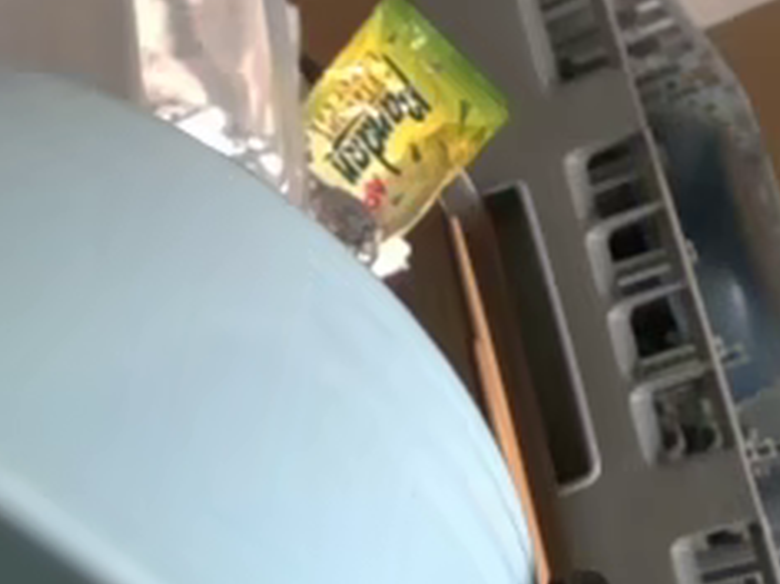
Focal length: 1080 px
Depth estimate for the yellow-green packet, please.
a) 63 cm
b) 35 cm
Answer:
b) 35 cm
Not the length, the width: how wide is the yellow-green packet?
a) 5 cm
b) 23 cm
c) 11 cm
Answer:
a) 5 cm
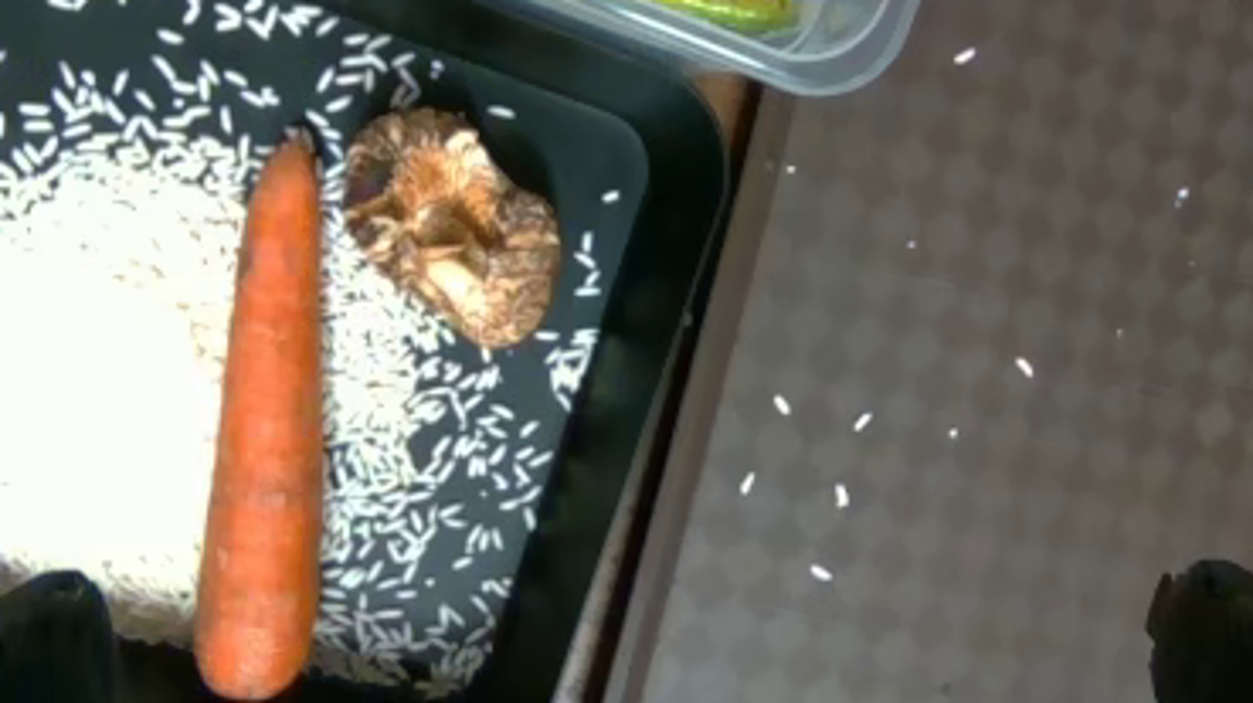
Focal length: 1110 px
Depth estimate for the carrot, please.
a) 14 cm
b) 7 cm
c) 26 cm
Answer:
c) 26 cm
Not the length, the width: how wide is the carrot? Roughly is fine.
Answer:
2 cm
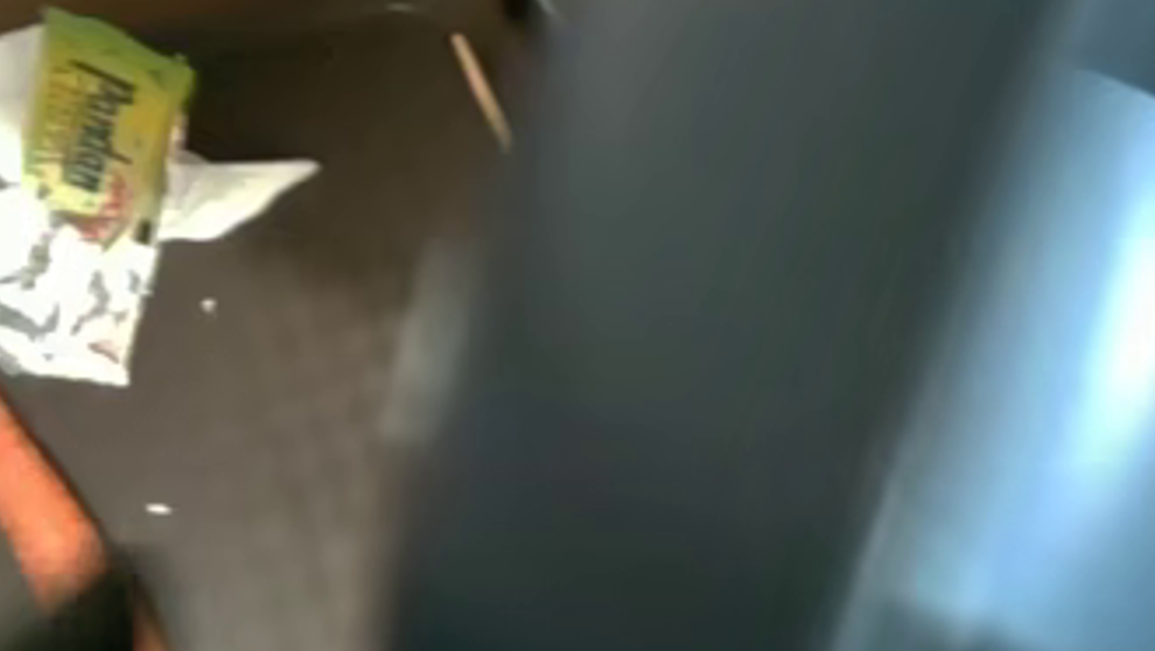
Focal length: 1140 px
Depth estimate for the yellow-green packet, please.
a) 37 cm
b) 81 cm
Answer:
a) 37 cm
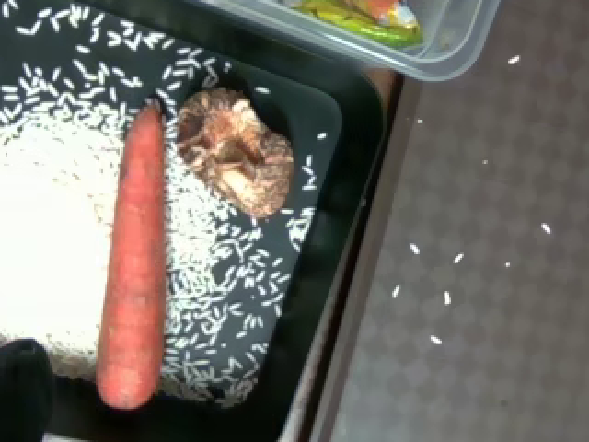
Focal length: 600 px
Depth estimate for the carrot, please.
a) 17 cm
b) 26 cm
Answer:
b) 26 cm
